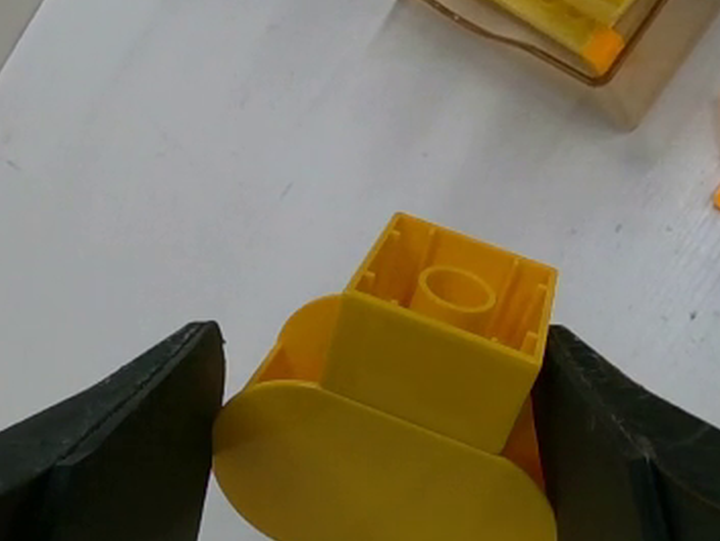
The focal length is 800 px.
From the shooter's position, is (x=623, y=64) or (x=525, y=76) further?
(x=525, y=76)

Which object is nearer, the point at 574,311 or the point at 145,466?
the point at 145,466

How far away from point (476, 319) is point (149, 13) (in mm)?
447

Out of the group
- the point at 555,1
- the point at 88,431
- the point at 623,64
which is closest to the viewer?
the point at 88,431

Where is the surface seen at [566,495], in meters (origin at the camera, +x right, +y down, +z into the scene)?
(0.031, 0.034, 0.119)

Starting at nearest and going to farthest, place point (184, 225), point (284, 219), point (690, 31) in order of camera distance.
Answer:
1. point (690, 31)
2. point (284, 219)
3. point (184, 225)

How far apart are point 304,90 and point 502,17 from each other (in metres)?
0.116

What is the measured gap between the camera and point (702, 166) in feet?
1.067

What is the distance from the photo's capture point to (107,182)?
501 millimetres

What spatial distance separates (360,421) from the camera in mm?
131

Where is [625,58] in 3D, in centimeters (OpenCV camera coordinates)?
(9.8, -7.8, 28.7)

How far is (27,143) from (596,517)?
52.5 centimetres

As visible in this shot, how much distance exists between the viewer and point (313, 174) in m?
0.423

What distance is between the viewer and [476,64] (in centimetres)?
38.7

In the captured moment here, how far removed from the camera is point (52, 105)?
1.770ft

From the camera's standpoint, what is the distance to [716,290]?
0.314 metres

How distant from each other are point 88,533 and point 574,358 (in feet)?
0.234

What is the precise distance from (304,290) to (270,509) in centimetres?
26.9

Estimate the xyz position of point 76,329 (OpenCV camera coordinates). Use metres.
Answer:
(-0.170, 0.035, 0.490)

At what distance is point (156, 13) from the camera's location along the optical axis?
507mm

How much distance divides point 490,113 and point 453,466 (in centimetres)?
27.7

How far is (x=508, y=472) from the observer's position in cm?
12.5

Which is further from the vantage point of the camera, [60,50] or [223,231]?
[60,50]
